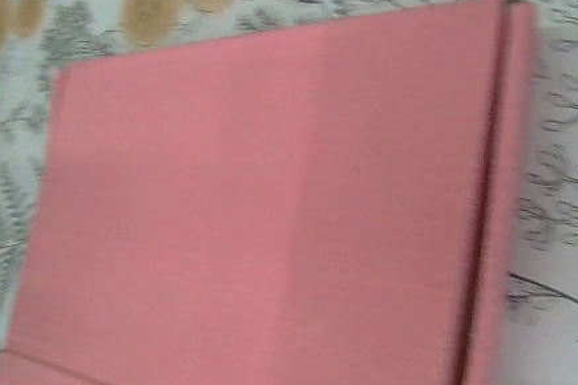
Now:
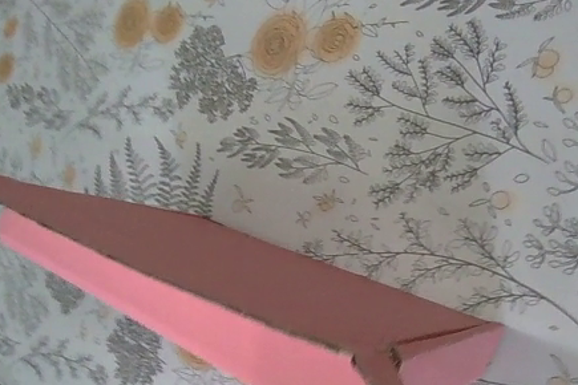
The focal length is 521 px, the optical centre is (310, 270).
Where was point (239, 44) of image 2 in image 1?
[108, 16]
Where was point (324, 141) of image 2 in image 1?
hidden
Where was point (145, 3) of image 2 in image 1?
out of view
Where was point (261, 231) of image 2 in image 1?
hidden
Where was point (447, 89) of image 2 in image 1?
[370, 9]
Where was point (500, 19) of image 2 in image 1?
out of view
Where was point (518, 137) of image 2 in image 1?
hidden
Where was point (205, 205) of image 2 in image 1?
hidden
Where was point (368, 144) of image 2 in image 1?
hidden
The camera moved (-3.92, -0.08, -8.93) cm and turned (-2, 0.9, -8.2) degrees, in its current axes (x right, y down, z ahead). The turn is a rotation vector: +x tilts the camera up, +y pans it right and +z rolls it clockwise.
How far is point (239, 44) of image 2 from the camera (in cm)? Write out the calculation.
Match in image 1: (108, 16)
Lens distortion: small
Corrected for the turn = (108, 16) rotated by (2, -0.9, 8.2) degrees = (135, -36)
Parallax in x = 135 - 239 = -104 px
Pixels from centre = 135 - 310 = -175 px
Depth = (focal length · move right - pixels from centre · move ahead) / parallax = (521 · (-3.92) - (-175) · (-8.93)) / (-104) = (-2042.32 - 1562.75) / (-104) = -3605.07 / (-104) = 34.7 cm
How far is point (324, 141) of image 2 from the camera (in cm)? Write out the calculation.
Match in image 1: hidden, so can't triangulate
Depth by eye ≈ 30.2 cm
